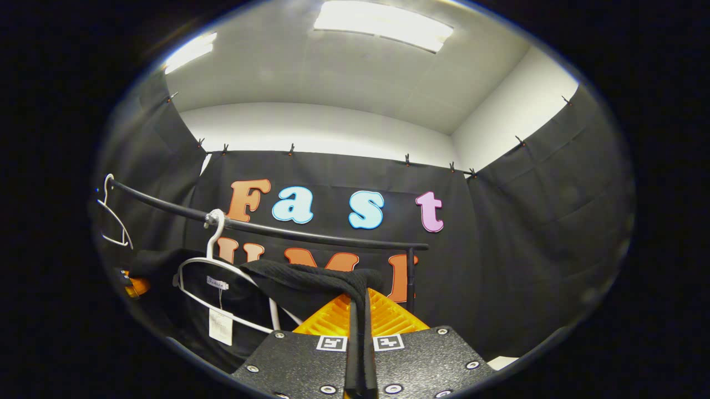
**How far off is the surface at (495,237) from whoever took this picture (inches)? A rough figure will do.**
About 33 in from the camera.

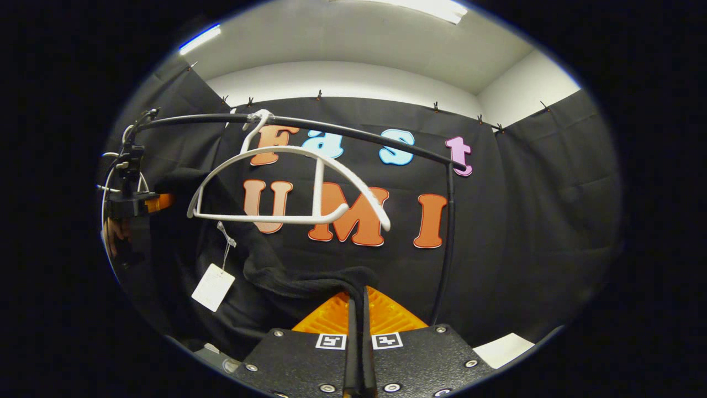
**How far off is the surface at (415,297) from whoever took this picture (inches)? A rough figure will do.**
About 31 in from the camera.

